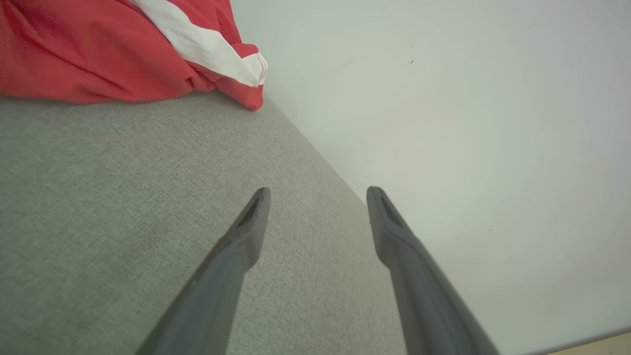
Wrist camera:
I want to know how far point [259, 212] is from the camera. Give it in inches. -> 3.7 inches
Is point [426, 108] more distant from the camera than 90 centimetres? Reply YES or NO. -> NO
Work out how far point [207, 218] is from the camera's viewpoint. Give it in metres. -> 0.195 metres
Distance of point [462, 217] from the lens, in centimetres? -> 73.4 centimetres
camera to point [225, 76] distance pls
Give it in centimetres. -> 23.7 centimetres
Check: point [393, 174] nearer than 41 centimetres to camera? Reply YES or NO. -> NO
